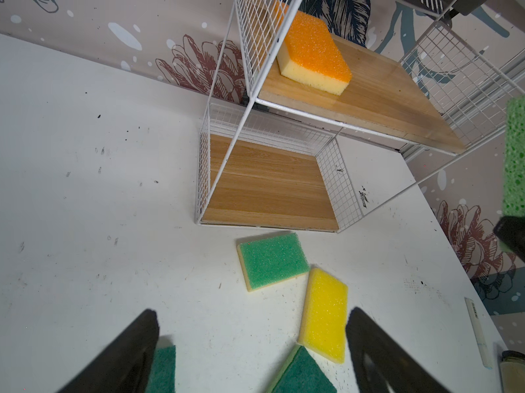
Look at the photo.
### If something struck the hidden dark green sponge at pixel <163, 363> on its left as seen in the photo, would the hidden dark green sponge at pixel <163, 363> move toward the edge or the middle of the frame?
The middle.

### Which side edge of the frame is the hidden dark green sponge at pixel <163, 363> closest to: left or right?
Left.

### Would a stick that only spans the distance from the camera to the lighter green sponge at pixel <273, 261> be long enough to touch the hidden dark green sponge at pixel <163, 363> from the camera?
Yes.

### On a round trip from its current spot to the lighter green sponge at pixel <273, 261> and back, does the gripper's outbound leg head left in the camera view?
No.

